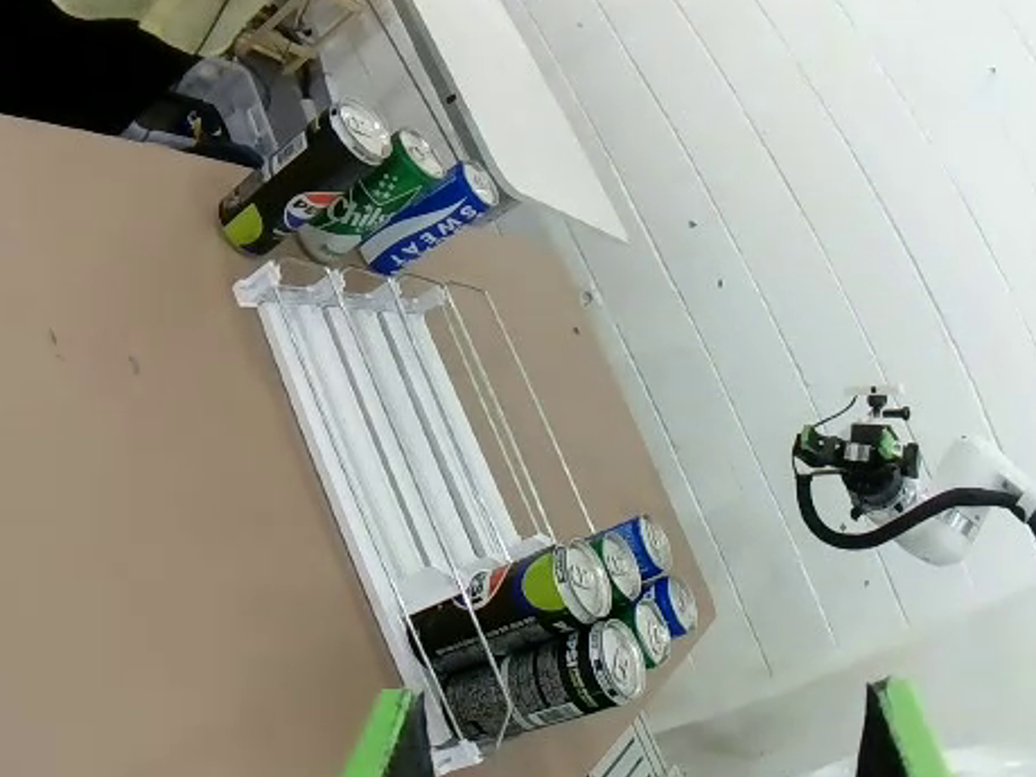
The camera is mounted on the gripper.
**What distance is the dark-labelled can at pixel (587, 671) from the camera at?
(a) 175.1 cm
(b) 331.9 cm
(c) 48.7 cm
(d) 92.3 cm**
c

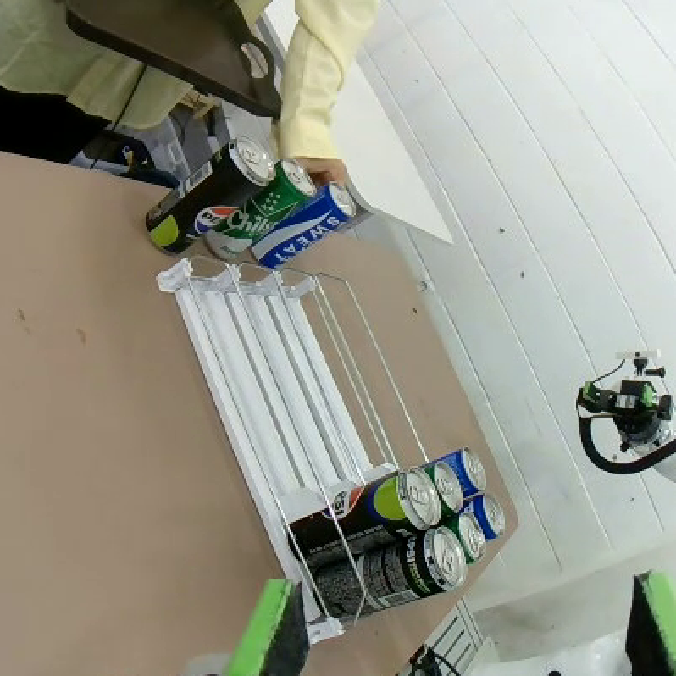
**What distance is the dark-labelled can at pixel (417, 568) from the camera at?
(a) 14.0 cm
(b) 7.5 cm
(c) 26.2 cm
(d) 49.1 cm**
d

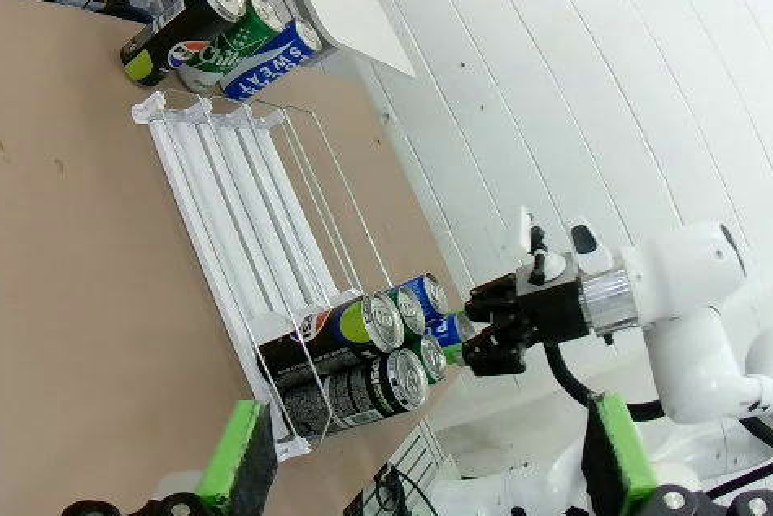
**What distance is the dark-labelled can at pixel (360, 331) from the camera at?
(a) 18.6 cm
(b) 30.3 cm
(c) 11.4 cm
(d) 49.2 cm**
d

